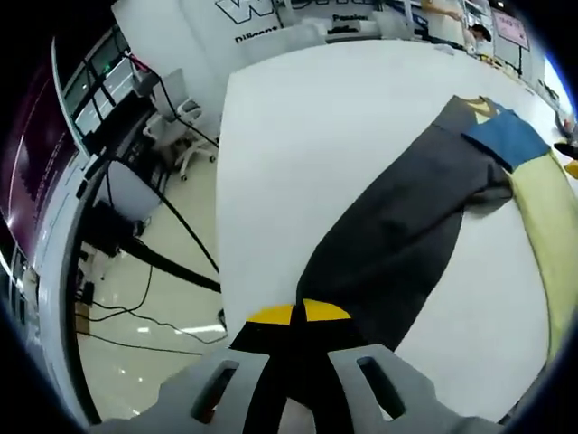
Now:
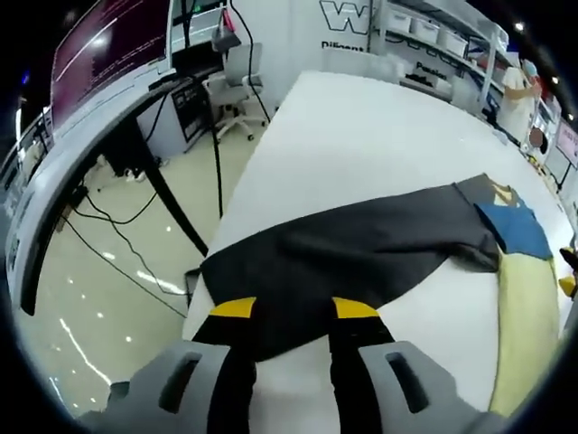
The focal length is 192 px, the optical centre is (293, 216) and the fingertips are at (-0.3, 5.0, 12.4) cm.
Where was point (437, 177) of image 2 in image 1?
[413, 126]
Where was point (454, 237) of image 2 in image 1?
[462, 184]
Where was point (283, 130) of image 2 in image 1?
[237, 148]
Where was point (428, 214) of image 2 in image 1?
[427, 172]
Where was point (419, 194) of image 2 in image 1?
[409, 154]
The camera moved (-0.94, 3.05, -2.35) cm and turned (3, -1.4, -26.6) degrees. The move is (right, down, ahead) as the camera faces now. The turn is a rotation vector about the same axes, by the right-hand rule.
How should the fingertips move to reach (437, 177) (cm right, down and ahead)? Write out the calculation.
Same point in image 1: (413, 126)
Lens distortion: too large to triangulate
Estimated depth ~ 21.2 cm
Right of the camera ~ 20.6 cm
Down from the camera ~ -5.6 cm
From the fingertips = (right, down, depth) - fingertips = (20.6, -5.6, 21.2) - (-0.3, 5.0, 12.4) = (20.9, -10.6, 8.8) cm
Between the fingers? no
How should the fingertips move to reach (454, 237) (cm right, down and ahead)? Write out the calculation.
Same point in image 1: (462, 184)
Lens distortion: too large to triangulate
Estimated depth ~ 14.1 cm
Right of the camera ~ 16.3 cm
Down from the camera ~ 2.1 cm
From the fingertips = (right, down, depth) - fingertips = (16.3, 2.1, 14.1) - (-0.3, 5.0, 12.4) = (16.6, -2.9, 1.7) cm
Between the fingers? no
